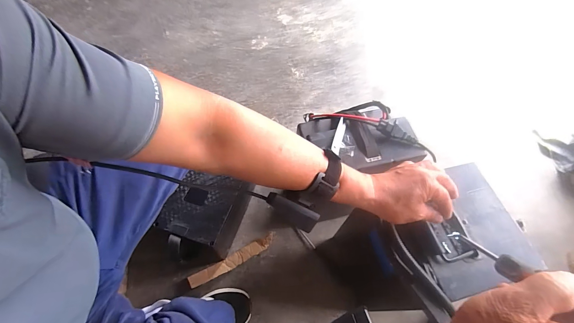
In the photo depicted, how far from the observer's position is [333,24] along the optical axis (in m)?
1.206

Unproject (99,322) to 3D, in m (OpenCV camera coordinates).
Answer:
(-0.228, 0.195, 0.330)

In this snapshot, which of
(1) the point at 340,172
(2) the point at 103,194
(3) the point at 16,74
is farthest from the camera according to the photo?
(2) the point at 103,194

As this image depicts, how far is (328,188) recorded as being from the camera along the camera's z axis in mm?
336

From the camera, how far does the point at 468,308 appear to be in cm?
21.3

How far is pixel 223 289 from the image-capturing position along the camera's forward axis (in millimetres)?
654

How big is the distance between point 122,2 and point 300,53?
2.956ft

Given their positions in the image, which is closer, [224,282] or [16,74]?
[16,74]

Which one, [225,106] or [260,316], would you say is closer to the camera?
[225,106]

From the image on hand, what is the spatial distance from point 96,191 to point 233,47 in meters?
0.860

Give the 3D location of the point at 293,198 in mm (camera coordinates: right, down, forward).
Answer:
(9, 48, 349)

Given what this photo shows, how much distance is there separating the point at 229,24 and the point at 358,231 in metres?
1.021

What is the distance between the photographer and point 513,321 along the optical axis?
0.192 m

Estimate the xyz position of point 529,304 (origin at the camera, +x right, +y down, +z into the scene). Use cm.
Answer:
(17.5, 10.3, 19.6)

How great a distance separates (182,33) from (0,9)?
112.4cm

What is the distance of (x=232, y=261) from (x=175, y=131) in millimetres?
538

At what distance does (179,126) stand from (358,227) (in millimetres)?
619

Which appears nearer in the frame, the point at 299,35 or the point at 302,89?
the point at 302,89

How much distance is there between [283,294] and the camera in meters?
0.675

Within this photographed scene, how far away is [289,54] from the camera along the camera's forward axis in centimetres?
110.7

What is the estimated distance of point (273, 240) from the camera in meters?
0.735

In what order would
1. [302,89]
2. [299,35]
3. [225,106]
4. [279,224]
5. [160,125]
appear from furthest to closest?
[299,35] → [302,89] → [279,224] → [225,106] → [160,125]

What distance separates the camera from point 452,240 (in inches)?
16.07
